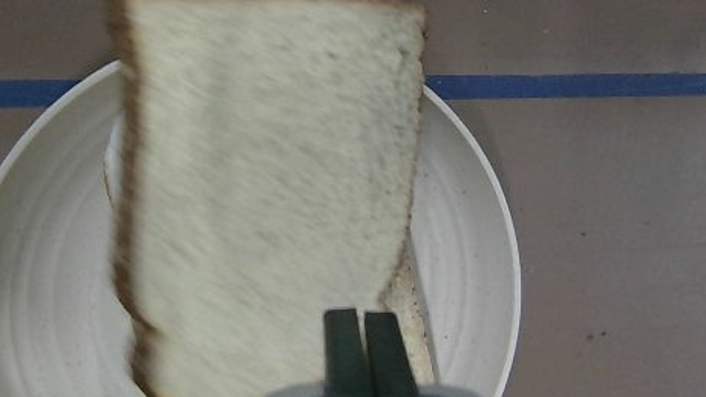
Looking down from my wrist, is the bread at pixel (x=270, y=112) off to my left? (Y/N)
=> Y.
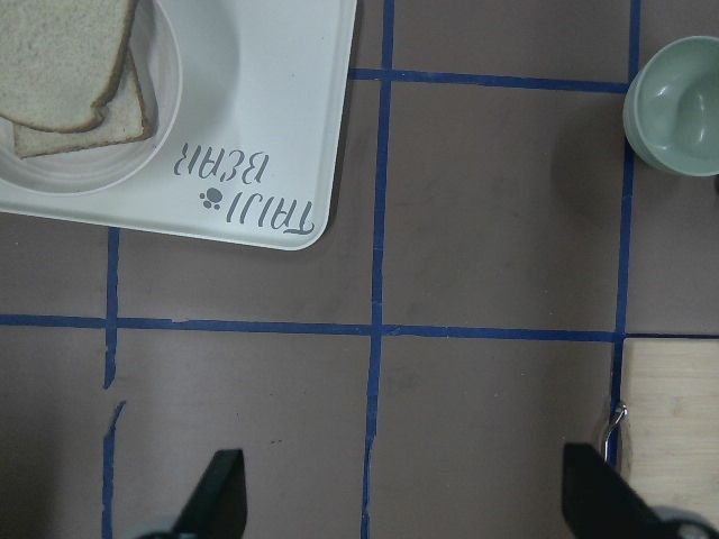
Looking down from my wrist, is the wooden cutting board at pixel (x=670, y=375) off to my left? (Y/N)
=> N.
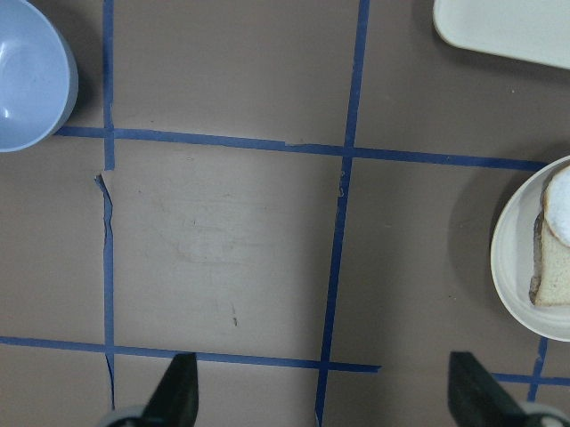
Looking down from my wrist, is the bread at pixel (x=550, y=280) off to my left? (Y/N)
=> N.
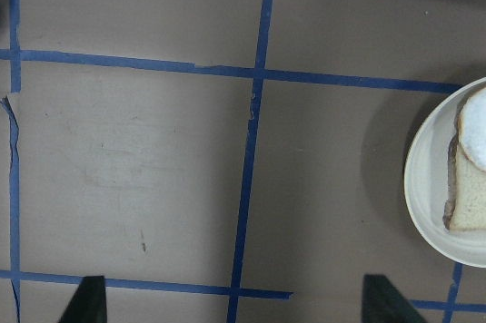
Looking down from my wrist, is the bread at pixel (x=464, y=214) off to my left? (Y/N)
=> N.
